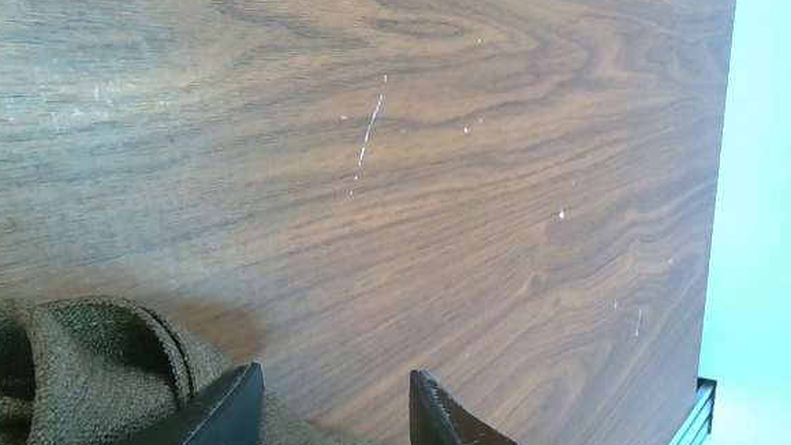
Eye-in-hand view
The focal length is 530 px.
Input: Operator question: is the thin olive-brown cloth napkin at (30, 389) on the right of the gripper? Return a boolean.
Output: false
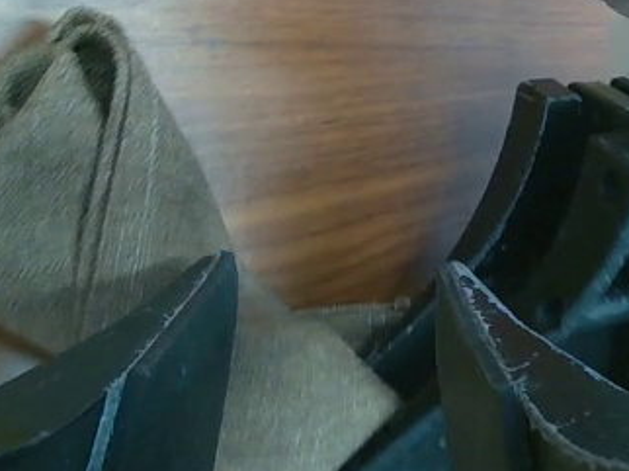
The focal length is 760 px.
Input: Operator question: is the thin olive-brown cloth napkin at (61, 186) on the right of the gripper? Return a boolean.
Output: false
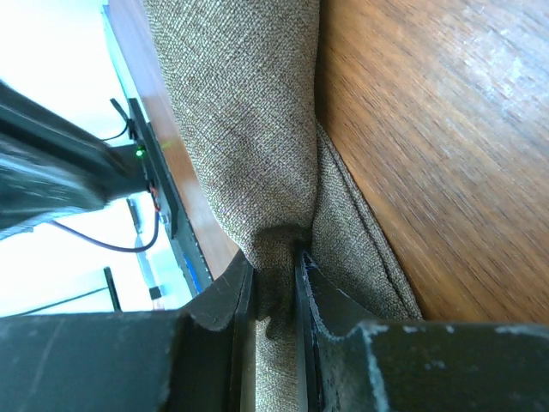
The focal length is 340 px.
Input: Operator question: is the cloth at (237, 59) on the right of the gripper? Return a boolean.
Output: false
